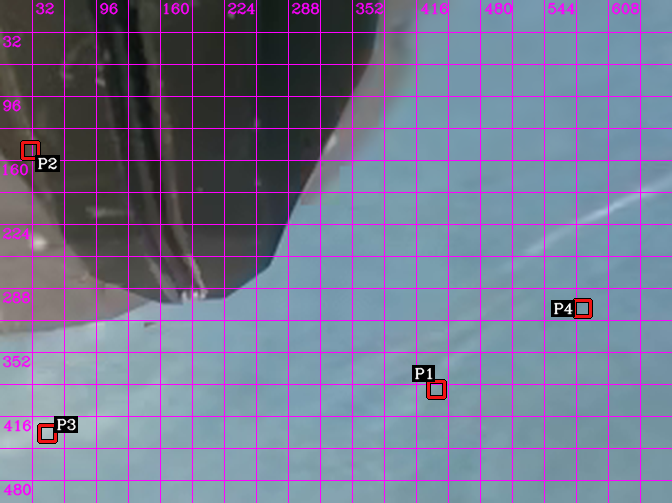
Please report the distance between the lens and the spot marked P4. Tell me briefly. I'd say 207 millimeters.
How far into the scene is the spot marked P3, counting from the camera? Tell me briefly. Looks like 264 millimeters.
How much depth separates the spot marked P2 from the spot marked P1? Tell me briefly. Depth difference is 158 millimeters.
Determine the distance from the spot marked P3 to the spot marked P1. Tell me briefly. They're about 112 millimeters apart.
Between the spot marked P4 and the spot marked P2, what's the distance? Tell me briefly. Somewhere around 155 millimeters.
